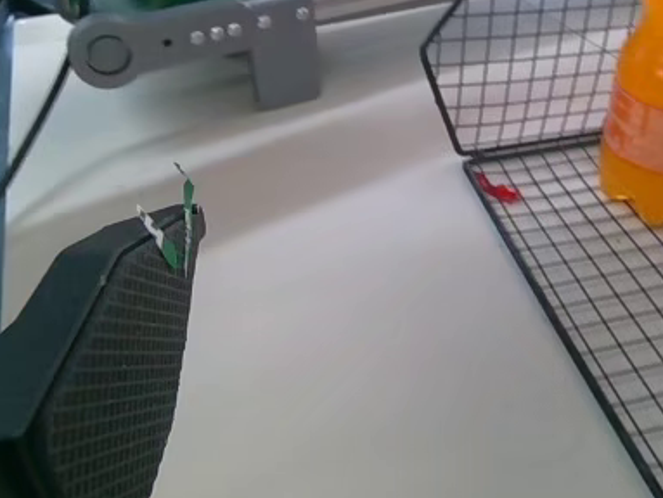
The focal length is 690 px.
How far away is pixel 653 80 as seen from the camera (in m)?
0.274

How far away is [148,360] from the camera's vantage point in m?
0.081

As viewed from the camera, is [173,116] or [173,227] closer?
[173,227]

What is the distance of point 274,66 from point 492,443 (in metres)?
0.264

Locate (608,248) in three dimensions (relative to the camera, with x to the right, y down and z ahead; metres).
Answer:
(0.126, 0.000, 0.305)

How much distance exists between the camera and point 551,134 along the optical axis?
379mm

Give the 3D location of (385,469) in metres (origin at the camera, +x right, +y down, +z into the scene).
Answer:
(0.018, 0.074, 0.237)

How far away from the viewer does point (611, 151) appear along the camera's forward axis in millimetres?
312

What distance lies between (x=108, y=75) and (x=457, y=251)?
0.704ft

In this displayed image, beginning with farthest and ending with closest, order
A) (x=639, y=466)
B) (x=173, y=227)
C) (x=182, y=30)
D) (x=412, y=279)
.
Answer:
1. (x=182, y=30)
2. (x=412, y=279)
3. (x=639, y=466)
4. (x=173, y=227)

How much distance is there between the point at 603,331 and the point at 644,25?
0.130 metres

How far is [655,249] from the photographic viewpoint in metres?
0.301

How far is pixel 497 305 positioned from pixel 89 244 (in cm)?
23.0

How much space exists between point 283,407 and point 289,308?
1.93 inches

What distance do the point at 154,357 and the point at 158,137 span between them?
351 millimetres

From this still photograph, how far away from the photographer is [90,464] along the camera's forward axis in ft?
0.221

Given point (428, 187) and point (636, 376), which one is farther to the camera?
point (428, 187)

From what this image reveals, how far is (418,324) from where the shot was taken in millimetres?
283

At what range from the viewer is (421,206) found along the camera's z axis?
0.343 m

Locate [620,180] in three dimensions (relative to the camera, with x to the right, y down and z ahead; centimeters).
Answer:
(13.7, -3.2, 31.4)

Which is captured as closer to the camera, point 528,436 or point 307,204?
point 528,436

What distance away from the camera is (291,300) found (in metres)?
0.300

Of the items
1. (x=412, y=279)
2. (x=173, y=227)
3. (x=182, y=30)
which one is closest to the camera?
(x=173, y=227)
